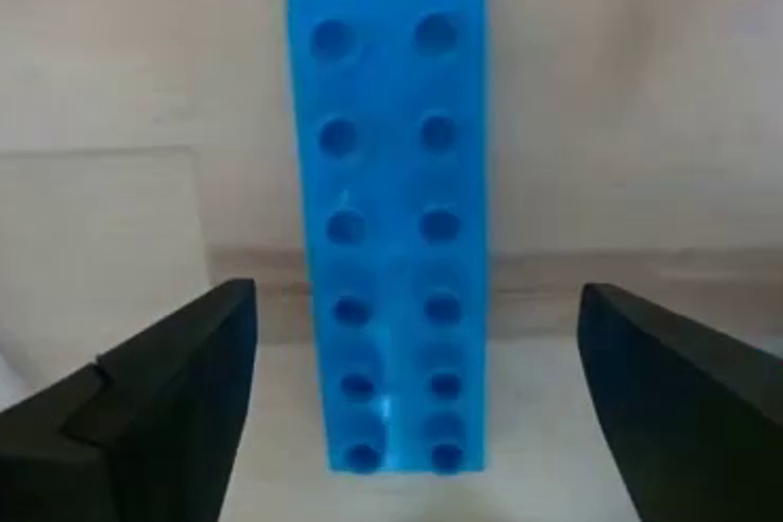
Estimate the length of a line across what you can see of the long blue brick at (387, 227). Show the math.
Actual span ≈ 3.2 cm
Opposite edges: (303, 227), (487, 227)
Span in the image = 487 - 303 = 184 px
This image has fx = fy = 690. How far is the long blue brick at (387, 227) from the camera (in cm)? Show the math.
Depth = focal length × actual span / span in the image = 690 × 3.2 / 184 = 12.0 cm
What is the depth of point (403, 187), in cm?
11.7
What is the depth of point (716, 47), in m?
0.12
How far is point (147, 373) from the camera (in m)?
0.07
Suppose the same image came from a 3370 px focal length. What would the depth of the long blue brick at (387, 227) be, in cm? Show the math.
Depth = focal length × actual span / span in the image = 3370 × 3.2 / 184 = 58.6 cm
